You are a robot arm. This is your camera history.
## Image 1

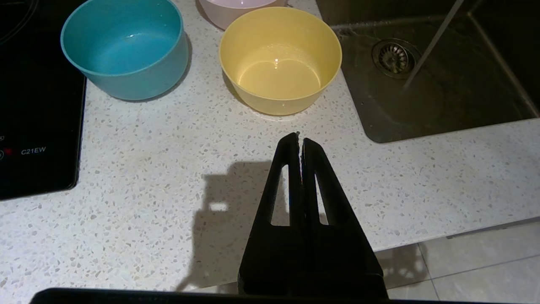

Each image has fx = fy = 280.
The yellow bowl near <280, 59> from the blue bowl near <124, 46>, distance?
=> Somewhere around 188mm.
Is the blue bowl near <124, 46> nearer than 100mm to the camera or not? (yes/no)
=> No
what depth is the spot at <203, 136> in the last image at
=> Roughly 293mm.
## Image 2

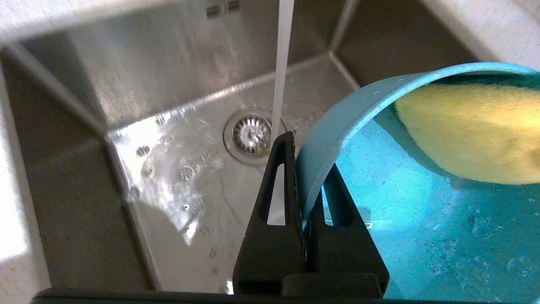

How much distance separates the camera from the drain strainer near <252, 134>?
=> Somewhere near 482mm.
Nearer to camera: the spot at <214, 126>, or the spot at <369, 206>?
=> That's the spot at <369, 206>.
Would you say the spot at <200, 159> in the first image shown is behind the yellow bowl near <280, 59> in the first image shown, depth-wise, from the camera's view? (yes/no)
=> No
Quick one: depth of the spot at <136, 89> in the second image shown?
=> Depth: 411mm.
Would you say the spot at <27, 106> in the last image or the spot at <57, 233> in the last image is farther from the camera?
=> The spot at <27, 106> in the last image is further away.
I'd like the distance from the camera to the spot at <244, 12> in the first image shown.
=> About 322mm from the camera.
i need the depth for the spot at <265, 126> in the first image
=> Estimated at 300mm.
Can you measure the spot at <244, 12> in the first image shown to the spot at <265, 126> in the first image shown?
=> 141mm or so.
